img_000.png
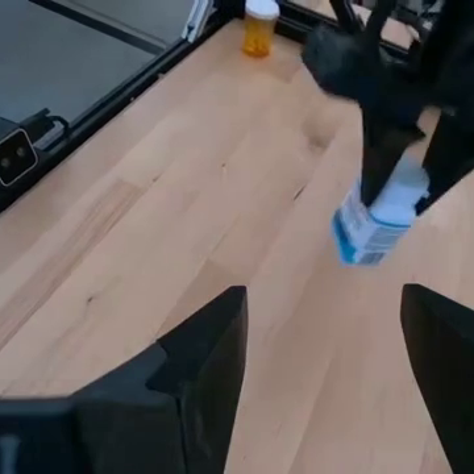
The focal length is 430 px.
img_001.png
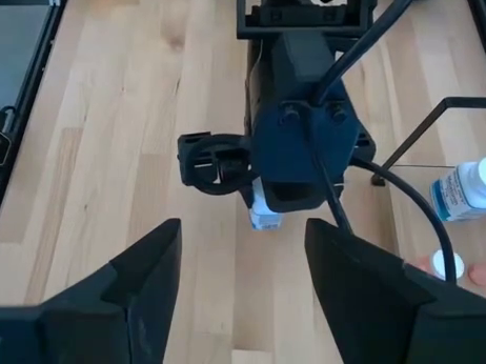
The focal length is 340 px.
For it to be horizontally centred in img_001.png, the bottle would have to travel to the left.
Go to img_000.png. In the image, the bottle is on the right.
